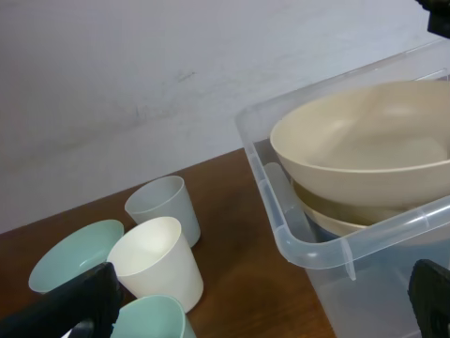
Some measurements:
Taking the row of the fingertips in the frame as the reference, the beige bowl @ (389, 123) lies above it.
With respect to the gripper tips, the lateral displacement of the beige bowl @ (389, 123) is 14 cm to the right.
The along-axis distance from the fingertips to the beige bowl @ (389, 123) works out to 27 cm.
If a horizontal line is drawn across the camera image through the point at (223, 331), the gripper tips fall above it.
